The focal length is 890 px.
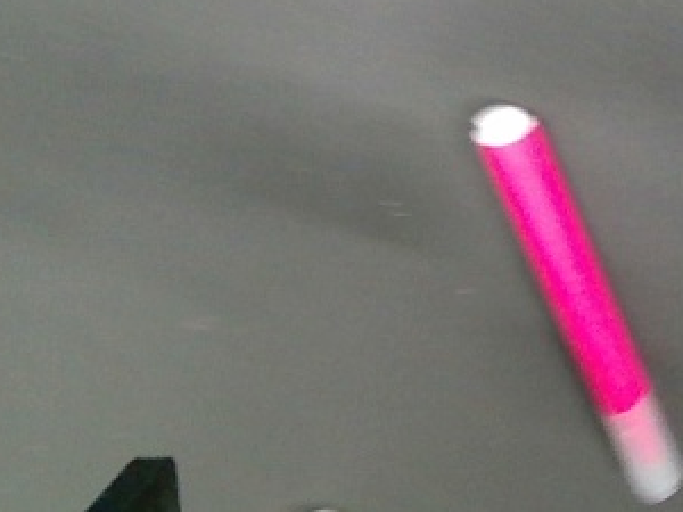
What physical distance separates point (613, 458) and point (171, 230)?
15.7 centimetres

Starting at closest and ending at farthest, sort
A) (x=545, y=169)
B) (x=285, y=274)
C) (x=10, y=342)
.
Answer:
1. (x=545, y=169)
2. (x=285, y=274)
3. (x=10, y=342)

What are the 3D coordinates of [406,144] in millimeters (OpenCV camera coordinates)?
(18, -31, 246)

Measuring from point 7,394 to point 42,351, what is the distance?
2.7cm

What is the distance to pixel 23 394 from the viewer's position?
337 millimetres

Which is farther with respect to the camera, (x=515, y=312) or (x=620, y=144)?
(x=515, y=312)

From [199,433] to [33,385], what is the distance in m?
0.06

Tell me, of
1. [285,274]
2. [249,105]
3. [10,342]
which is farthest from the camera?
[10,342]

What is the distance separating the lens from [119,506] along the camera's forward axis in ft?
0.47

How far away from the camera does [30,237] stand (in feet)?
0.98

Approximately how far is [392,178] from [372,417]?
3.47 inches

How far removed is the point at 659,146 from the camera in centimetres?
22.5

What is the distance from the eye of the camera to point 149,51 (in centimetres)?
25.4

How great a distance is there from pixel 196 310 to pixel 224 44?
0.299 ft

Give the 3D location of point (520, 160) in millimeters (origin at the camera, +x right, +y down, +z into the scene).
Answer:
(47, -25, 228)

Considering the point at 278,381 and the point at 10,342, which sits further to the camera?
the point at 10,342

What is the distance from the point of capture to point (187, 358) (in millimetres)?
308

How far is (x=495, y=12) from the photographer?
8.66 inches

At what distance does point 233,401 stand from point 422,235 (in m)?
0.10

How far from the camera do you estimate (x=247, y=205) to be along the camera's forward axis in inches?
10.67

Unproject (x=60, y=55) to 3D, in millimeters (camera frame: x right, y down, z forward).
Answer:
(-79, -58, 263)

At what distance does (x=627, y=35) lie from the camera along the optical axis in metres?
0.21

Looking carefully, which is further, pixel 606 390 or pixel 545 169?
pixel 606 390
